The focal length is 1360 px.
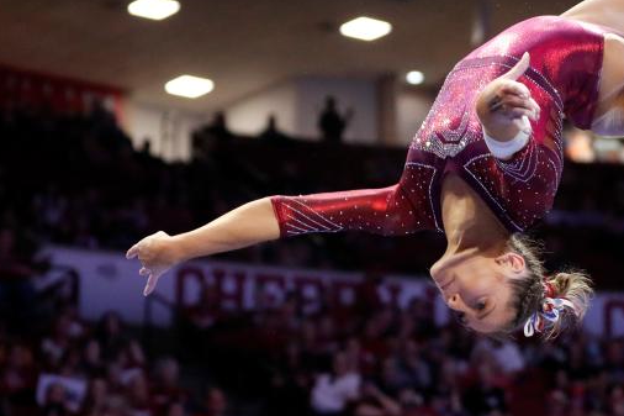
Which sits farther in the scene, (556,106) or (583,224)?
(583,224)

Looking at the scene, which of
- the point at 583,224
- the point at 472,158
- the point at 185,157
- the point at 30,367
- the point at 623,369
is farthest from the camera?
the point at 185,157

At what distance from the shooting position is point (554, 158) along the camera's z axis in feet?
11.7

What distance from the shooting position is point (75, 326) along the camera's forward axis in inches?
378

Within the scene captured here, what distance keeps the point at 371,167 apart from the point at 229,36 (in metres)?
2.09

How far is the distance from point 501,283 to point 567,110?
63 centimetres

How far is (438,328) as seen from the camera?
1131cm

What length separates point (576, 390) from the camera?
10303mm

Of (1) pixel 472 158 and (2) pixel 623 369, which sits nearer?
(1) pixel 472 158

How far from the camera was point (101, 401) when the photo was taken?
8.56 metres

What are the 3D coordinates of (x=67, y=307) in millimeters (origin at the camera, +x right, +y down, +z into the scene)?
(-1771, 724, 9874)

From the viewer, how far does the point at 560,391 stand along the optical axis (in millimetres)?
10277

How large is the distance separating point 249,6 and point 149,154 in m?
1.82

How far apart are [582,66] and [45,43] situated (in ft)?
40.5

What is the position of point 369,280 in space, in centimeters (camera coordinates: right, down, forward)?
(50, 63, 1167)

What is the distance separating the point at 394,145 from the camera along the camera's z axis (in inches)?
668

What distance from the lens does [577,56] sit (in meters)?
3.69

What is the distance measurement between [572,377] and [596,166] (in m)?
5.46

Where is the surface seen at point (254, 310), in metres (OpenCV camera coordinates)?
(-0.47, 0.84, 11.08)

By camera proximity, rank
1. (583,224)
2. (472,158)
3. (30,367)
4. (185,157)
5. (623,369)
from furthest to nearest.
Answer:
(185,157)
(583,224)
(623,369)
(30,367)
(472,158)

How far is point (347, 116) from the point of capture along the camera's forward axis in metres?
16.5

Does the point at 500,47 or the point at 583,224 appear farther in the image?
the point at 583,224

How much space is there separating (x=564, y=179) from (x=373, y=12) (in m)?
3.10
